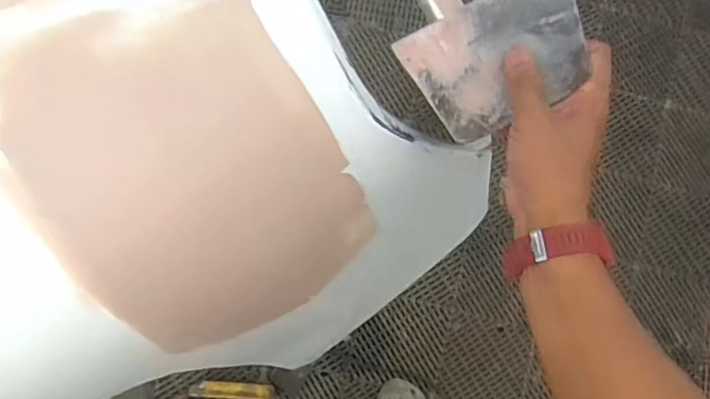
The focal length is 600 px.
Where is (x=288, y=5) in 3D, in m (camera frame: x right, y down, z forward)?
(-0.048, -0.141, 0.445)

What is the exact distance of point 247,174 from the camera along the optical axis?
1.529ft

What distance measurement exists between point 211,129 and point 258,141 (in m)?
0.034

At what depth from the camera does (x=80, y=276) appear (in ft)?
1.452

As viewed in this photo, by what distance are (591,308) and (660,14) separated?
135.8 centimetres

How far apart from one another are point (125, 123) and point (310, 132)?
5.08 inches

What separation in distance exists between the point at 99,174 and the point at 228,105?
3.93 inches

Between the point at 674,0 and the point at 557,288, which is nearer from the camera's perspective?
the point at 557,288

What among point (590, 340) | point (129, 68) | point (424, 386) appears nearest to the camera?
point (590, 340)

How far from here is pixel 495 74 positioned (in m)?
0.462

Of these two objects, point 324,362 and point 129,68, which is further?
point 324,362

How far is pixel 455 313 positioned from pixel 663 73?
78.4 cm

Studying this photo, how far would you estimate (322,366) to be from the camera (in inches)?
53.55

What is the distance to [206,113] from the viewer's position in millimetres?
448

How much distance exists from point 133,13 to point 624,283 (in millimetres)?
1275

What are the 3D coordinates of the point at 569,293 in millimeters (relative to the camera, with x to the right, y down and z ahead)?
(142, 62, 383)

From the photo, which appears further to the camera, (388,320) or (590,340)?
(388,320)

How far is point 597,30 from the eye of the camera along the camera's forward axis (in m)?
1.467

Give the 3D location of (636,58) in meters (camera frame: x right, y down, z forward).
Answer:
(0.703, -0.352, 1.441)

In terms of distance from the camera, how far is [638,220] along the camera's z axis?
1.371 meters

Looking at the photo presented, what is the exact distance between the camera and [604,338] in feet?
1.183

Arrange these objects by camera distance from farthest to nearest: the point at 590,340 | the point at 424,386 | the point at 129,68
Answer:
the point at 424,386 → the point at 129,68 → the point at 590,340

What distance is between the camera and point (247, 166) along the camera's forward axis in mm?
464
